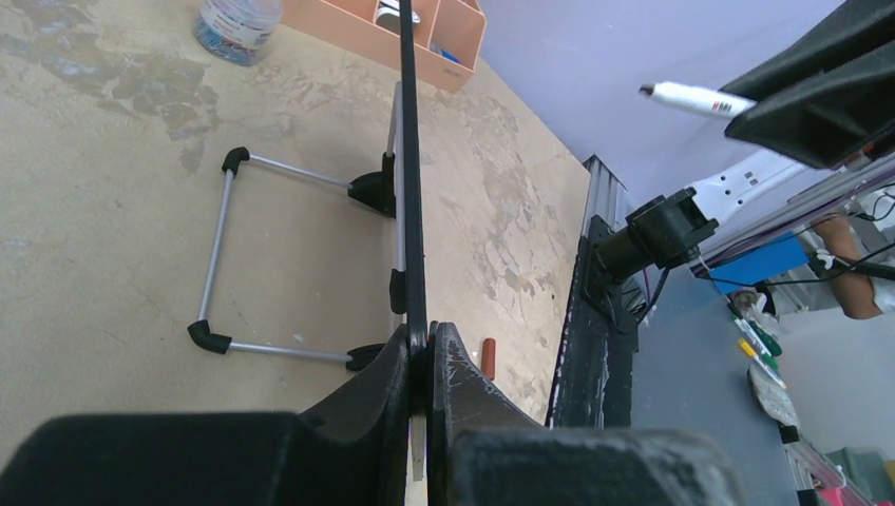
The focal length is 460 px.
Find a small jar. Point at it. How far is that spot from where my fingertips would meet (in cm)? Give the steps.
Where the fingertips would meet: at (430, 334), depth ≈ 14.8 cm
Small jar: at (234, 25), depth ≈ 36.7 cm
Forward = object depth - fingertip depth = 36.7 - 14.8 = 21.9 cm
Right of the fingertips ≈ -17.2 cm
Down from the fingertips ≈ -21.5 cm
Straight-line distance = √(forward² + right² + down²) = √(21.9² + (-17.2)² + (-21.5)²) = 35.2 cm
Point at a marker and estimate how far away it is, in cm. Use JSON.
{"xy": [694, 99], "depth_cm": 18.5}
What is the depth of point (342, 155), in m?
0.43
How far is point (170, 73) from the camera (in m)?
0.35
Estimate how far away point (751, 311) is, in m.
0.94
